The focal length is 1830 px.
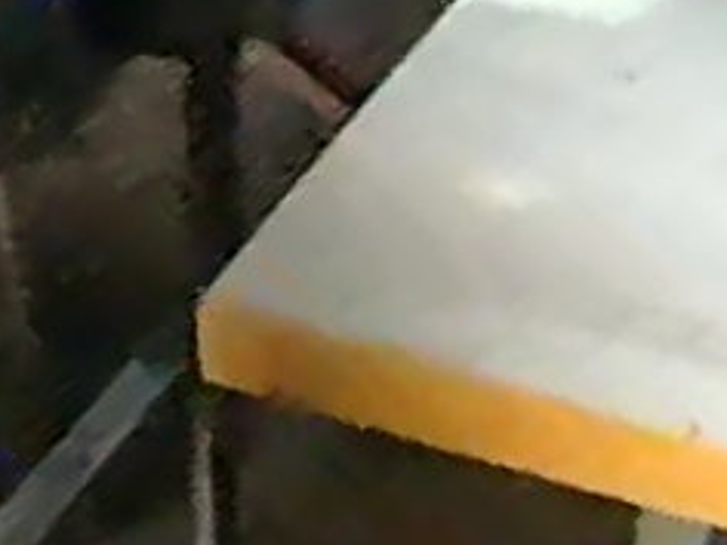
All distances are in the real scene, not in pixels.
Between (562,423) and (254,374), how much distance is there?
115 mm

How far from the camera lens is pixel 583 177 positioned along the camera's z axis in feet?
2.531

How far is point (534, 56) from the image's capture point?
81.7cm

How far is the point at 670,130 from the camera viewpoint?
2.544ft

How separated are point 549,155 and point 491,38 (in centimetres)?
7.5

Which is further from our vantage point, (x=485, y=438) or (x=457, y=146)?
(x=457, y=146)

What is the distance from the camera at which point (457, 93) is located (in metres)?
0.786

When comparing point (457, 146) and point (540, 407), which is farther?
point (457, 146)

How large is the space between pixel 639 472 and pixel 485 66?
23.7 centimetres

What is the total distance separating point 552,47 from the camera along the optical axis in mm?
822

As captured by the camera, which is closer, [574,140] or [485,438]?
[485,438]

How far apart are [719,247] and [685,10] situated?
0.566 ft

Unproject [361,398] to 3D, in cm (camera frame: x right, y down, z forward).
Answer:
(0.0, 4.5, 66.3)

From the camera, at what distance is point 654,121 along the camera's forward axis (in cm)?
78.5

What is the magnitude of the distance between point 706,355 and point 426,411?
0.341 feet

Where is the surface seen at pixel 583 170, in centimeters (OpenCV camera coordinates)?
(9.3, -4.3, 77.5)

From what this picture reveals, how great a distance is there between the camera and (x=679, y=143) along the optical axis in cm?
77.2

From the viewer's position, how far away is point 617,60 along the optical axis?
820mm

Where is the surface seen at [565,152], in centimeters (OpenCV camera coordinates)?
(8.6, -5.1, 78.1)

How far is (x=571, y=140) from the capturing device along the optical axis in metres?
0.784

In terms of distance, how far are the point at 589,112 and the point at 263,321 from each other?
0.212 meters
